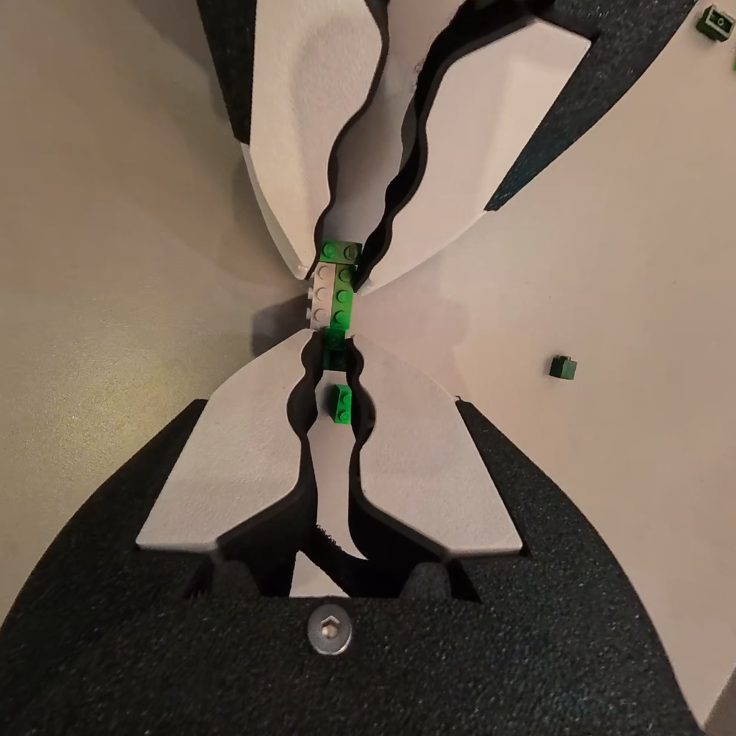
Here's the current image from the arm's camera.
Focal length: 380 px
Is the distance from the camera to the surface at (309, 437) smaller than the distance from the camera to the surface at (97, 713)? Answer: no
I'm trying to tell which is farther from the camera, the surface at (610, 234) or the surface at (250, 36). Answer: I'd go with the surface at (610, 234).
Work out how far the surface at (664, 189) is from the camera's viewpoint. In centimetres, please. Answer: That's 20.8cm.
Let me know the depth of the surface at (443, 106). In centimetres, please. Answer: 8.9cm from the camera.
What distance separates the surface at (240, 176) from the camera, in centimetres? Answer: It's roughly 14.9cm from the lens.
